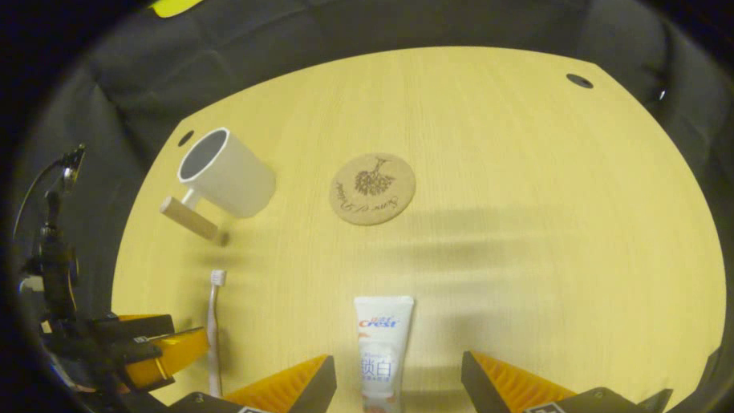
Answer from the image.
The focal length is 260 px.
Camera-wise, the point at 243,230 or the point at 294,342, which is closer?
The point at 294,342
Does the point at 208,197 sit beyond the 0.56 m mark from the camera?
Nope
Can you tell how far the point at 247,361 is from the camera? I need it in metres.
0.219 m
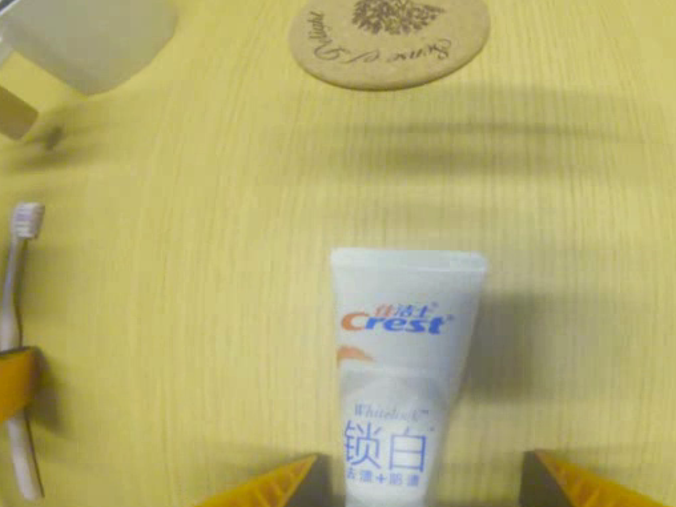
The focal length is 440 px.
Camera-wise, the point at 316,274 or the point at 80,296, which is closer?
The point at 316,274
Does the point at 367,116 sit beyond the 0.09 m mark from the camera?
Yep
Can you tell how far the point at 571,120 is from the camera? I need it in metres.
0.155 m
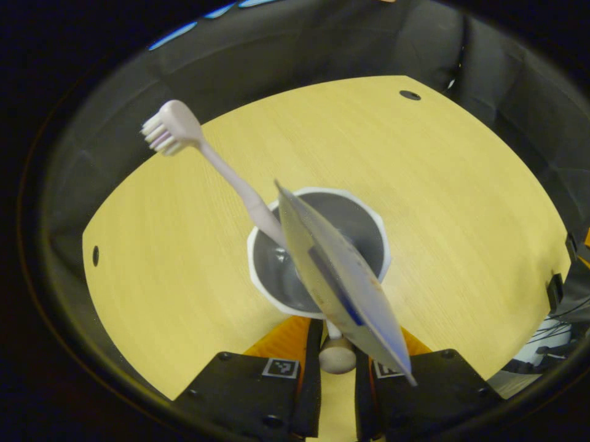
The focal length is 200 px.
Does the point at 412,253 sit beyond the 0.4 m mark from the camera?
Nope
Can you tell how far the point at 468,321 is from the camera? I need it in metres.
0.149 m
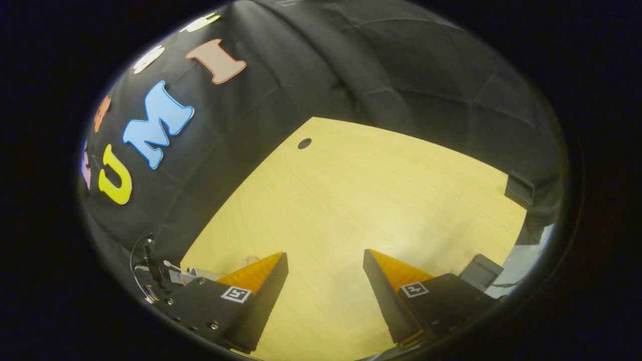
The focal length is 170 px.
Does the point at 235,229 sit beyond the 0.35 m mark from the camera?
Yep
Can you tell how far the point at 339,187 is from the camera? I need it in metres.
0.366 m
